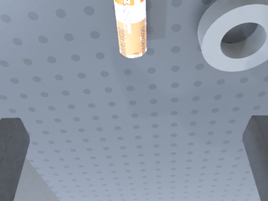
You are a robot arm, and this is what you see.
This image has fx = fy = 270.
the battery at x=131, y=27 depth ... 186 mm
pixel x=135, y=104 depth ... 280 mm
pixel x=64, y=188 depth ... 434 mm
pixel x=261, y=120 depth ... 103 mm
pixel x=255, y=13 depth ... 181 mm
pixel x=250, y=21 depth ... 186 mm
